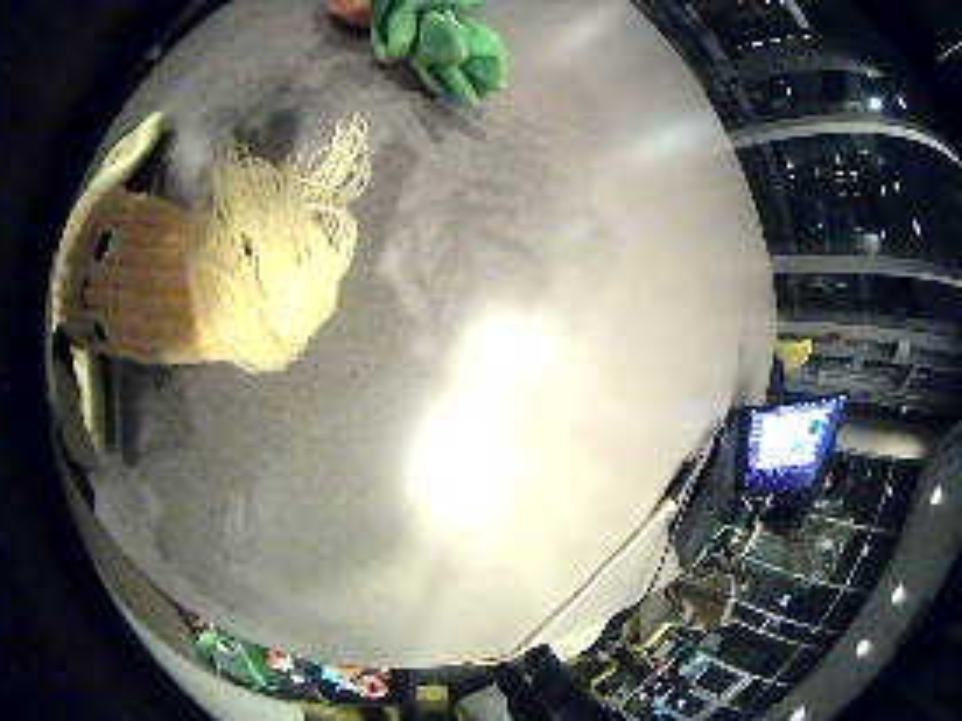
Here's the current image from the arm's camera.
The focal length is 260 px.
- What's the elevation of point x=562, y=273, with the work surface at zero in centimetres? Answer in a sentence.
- It's 0.0 cm up.
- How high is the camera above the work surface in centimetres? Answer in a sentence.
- It's 11.7 cm up.
